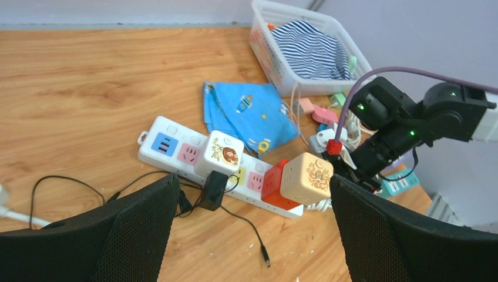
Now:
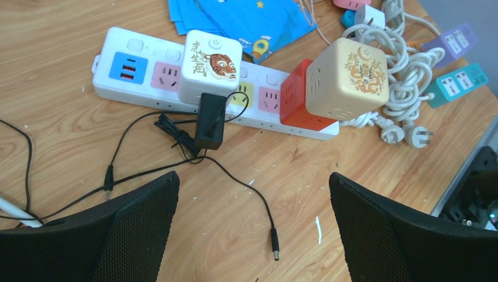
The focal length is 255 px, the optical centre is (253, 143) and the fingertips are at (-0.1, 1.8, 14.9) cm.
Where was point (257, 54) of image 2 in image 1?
[261, 152]
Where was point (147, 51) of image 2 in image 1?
[179, 135]
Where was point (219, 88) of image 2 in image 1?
[225, 169]
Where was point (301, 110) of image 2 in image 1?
[276, 192]
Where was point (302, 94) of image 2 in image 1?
[279, 182]
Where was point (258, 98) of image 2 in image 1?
[248, 179]
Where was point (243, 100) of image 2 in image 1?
[237, 179]
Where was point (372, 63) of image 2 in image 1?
[323, 170]
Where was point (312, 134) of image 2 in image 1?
[282, 212]
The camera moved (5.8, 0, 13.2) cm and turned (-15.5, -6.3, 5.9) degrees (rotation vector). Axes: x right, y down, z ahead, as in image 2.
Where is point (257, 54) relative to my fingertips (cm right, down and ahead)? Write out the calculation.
Match in image 1: (261, 152)
Lens distortion: small
Without the rotation = (261, 152) rotated by (15.5, 6.3, -5.9) degrees = (287, 79)
Disparity in x = 287 - 257 = 30 px
Pixels from centre = 287 - 253 = 34 px
Depth = (focal length * move right - pixels from centre * move ahead) / disparity = (255 * 5.8 - 34 * 13.2) / 30 = (1479 - 448.8) / 30 = 1030.2 / 30 = 34.3 cm
Right of the camera = (x - centre x) * depth / focal length = (257 - 253) * 34.3 / 255 = 0.5 cm
Down from the camera = (y - centre y) * depth / focal length = (54 - 143) * 34.3 / 255 = -12.0 cm
From the fingertips = (right, down, depth) - fingertips = (0.5, -12.0, 34.3) - (-0.1, 1.8, 14.9) = (0.6, -13.8, 19.4) cm
Would closing now pinch that exact spot? no
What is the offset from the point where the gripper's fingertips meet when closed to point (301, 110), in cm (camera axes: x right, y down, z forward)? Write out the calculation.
Match in image 1: (276, 192)
Lens distortion: small
Without the rotation = (276, 192) rotated by (15.5, 6.3, -5.9) degrees = (306, 119)
Disparity in y = 119 - 110 = 9 px, too small to triangulate
Depth ~ 27.0 cm
Right of the camera = (x - centre x) * depth / focal length = (301 - 253) * 27.0 / 255 = 5.1 cm
Down from the camera = (y - centre y) * depth / focal length = (110 - 143) * 27.0 / 255 = -3.5 cm
From the fingertips = (right, down, depth) - fingertips = (5.1, -3.5, 27.0) - (-0.1, 1.8, 14.9) = (5.2, -5.3, 12.1) cm
Would closing now pinch that exact spot? no
